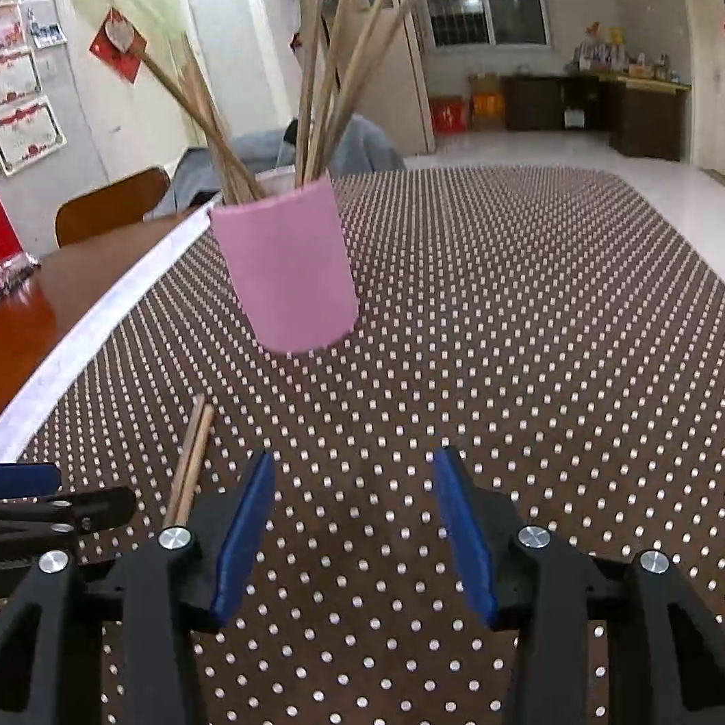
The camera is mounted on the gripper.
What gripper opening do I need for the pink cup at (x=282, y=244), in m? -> About 0.080 m, judging by the image.
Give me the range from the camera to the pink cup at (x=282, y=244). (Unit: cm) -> Around 25.1 cm.
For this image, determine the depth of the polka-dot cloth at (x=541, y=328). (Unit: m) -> I'd estimate 0.281 m.
